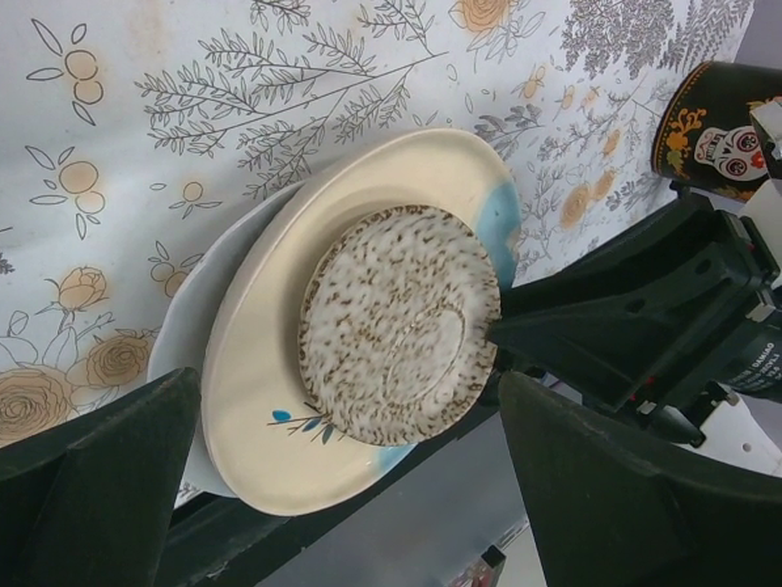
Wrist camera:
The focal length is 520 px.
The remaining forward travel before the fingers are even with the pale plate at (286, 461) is 1.0 inches.
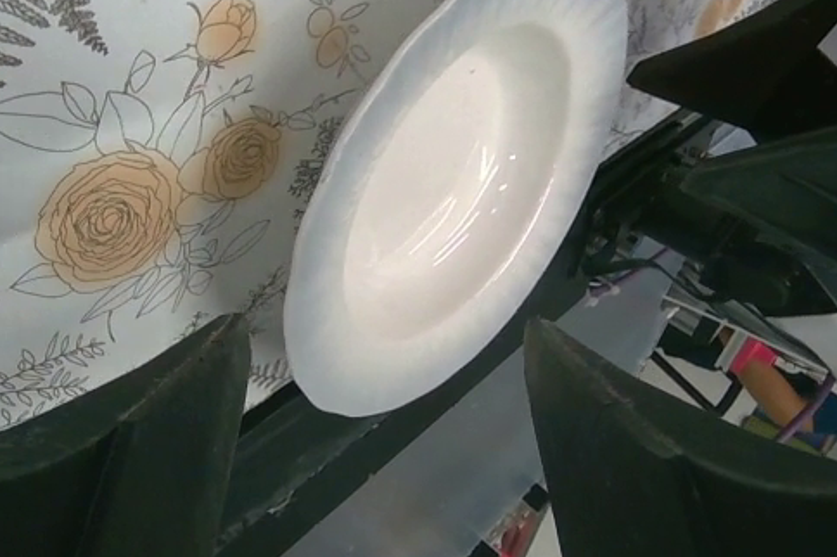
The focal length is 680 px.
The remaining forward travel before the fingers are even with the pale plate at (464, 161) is 5.1 inches.
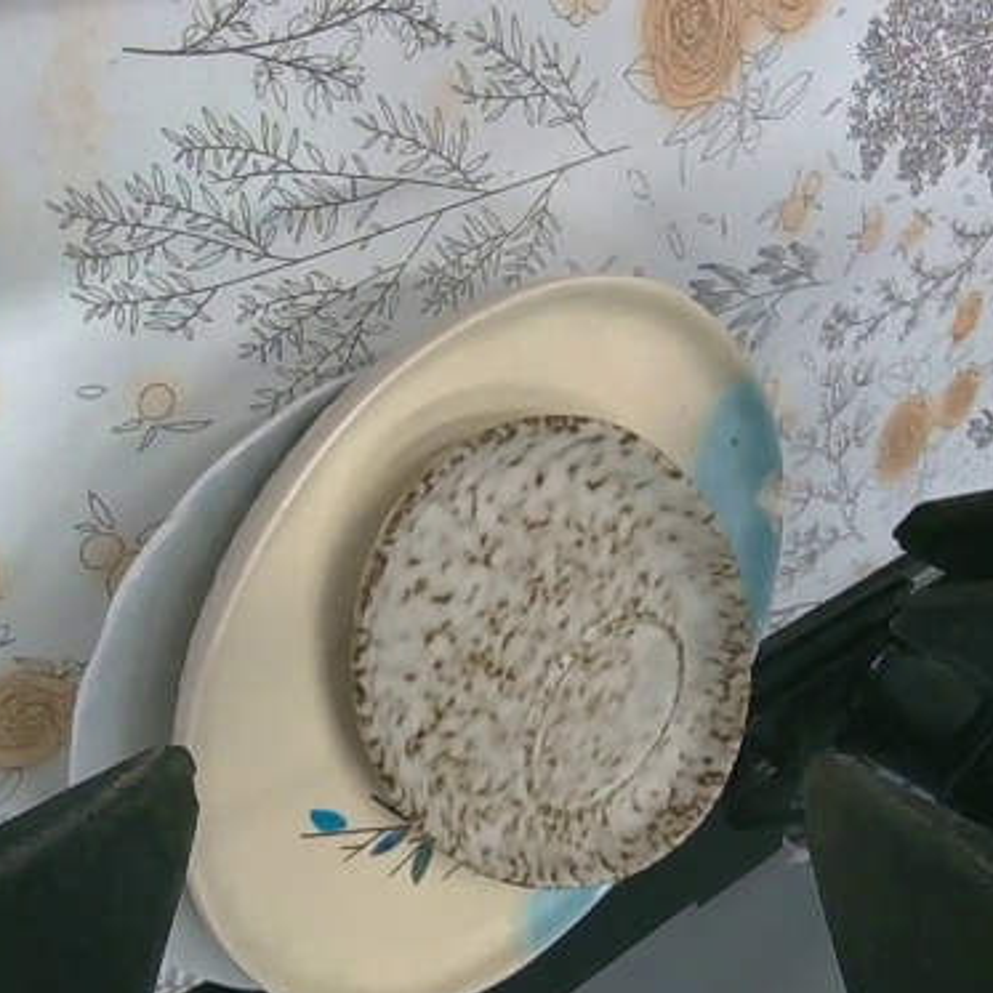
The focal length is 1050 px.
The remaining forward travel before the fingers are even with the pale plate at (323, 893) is 1.5 inches.
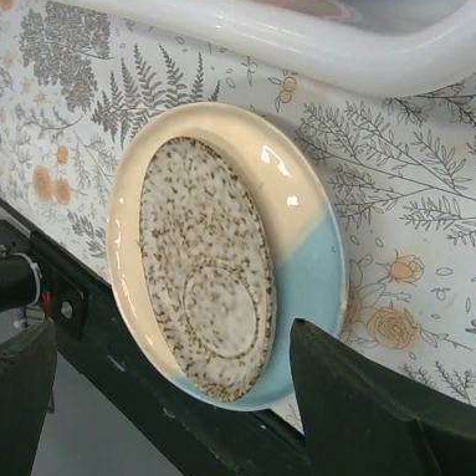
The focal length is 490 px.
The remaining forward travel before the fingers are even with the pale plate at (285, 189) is 5.2 inches.
